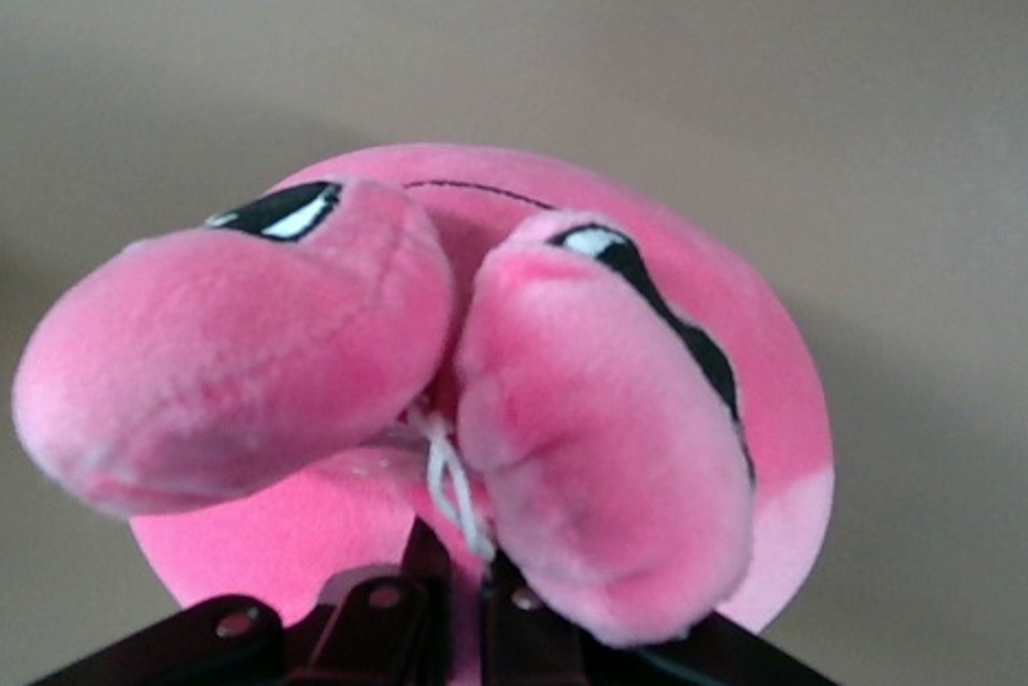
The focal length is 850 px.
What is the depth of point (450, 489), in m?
0.12
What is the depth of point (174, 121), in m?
0.39
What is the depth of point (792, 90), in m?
0.37
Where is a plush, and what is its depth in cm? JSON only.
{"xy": [483, 345], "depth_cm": 11.1}
